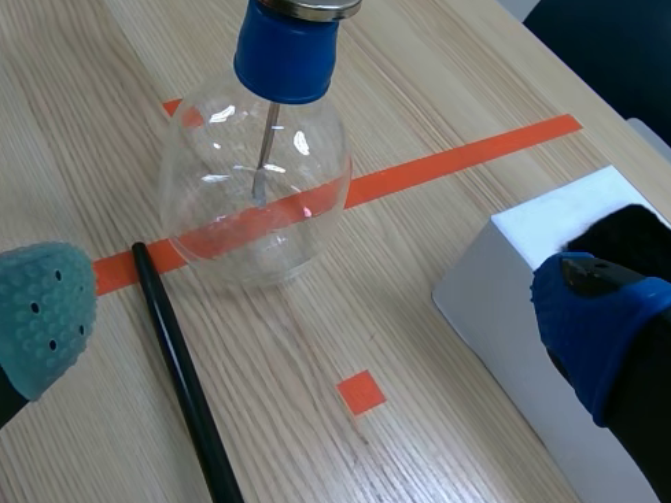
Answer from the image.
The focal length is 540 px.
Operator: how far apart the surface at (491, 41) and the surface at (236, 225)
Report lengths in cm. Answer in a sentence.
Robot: The distance from the surface at (491, 41) to the surface at (236, 225) is 38.3cm.
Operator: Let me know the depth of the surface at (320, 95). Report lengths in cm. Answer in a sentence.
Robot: The surface at (320, 95) lies at roughly 22.2cm from the camera.
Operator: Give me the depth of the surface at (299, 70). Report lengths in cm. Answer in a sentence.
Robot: The depth of the surface at (299, 70) is 20.7cm.
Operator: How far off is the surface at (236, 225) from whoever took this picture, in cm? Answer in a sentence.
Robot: In camera coordinates, the surface at (236, 225) has a depth of 24.6cm.
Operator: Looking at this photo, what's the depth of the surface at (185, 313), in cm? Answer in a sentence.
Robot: The depth of the surface at (185, 313) is 27.7cm.
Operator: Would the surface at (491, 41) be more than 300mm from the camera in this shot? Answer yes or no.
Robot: yes
